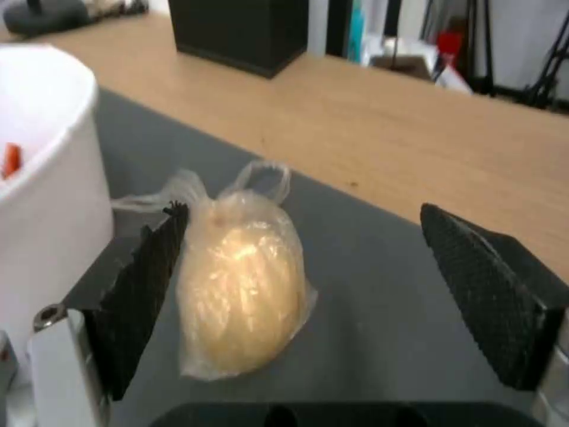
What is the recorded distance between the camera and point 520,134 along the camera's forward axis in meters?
0.34

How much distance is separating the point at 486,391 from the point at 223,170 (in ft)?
0.83

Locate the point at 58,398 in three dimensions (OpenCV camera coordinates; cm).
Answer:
(-4.6, 2.9, 5.8)

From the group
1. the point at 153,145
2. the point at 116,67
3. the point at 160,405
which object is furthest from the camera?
the point at 116,67

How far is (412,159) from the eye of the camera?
1.024 feet

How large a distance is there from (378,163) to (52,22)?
68.2cm

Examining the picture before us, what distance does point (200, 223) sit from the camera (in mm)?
179

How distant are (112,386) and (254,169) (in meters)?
0.24

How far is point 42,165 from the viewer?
14.7cm

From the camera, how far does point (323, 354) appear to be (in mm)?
182

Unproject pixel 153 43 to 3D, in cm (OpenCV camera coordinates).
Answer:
(-25.4, -24.0, 55.8)

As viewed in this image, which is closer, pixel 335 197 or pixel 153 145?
pixel 335 197

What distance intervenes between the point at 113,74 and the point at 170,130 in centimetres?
21.2

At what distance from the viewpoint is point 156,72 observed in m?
0.47

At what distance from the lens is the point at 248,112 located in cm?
38.4

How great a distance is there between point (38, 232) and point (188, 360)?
0.10 metres

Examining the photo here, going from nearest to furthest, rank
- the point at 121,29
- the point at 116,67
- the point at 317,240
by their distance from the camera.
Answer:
the point at 317,240, the point at 116,67, the point at 121,29

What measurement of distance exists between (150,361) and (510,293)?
0.19 m

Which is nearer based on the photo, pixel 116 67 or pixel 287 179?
pixel 287 179

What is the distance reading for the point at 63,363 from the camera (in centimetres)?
6.1

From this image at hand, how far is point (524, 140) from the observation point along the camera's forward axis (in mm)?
331

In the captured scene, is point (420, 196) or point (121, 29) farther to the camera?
point (121, 29)

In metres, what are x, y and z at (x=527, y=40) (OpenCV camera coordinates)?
(1.654, -0.852, 1.940)
